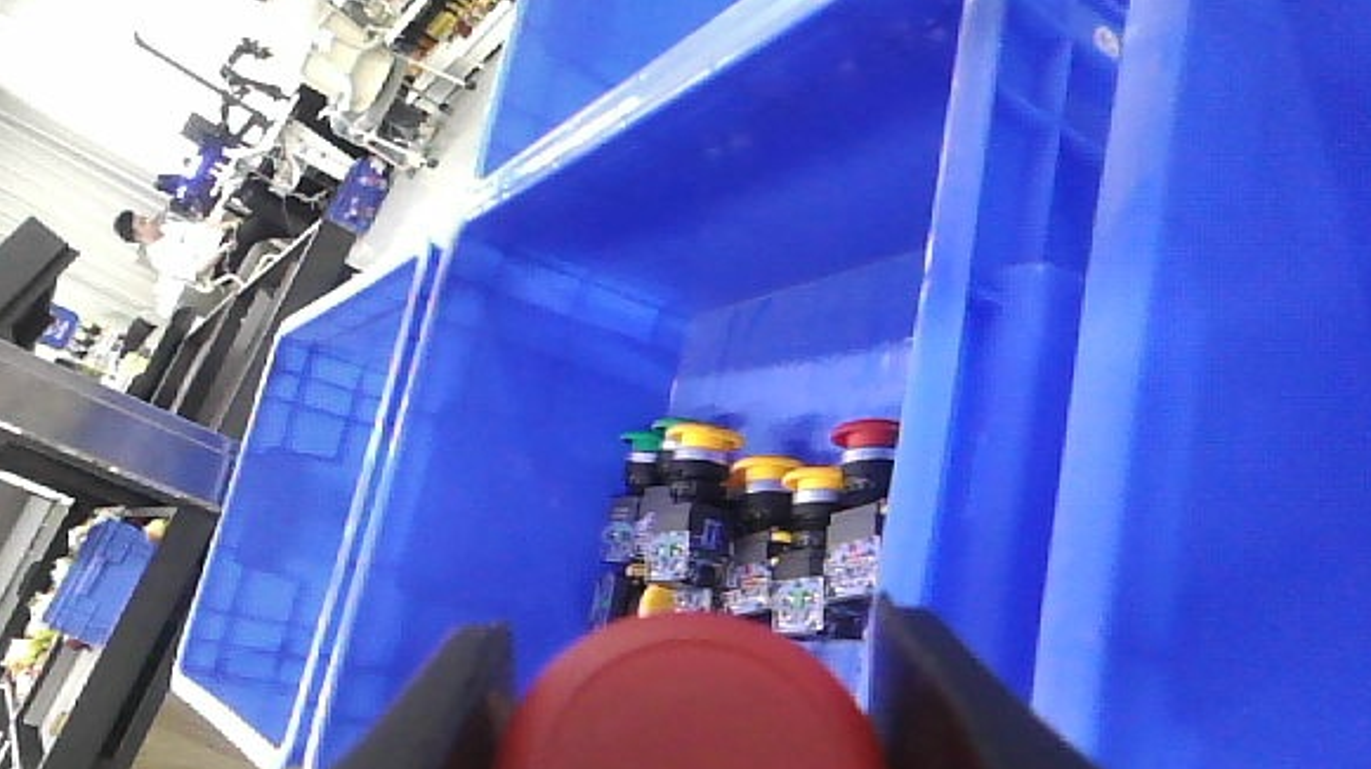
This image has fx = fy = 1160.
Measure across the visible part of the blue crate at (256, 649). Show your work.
Physical size ≈ 31.8 cm
Opposite edges: (229, 735), (368, 279)
Apparent size = √((368 - 229)² + (735 - 279)²) = 477 px
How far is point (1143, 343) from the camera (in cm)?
23.0
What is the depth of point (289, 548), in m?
1.015
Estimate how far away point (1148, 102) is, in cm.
24.7
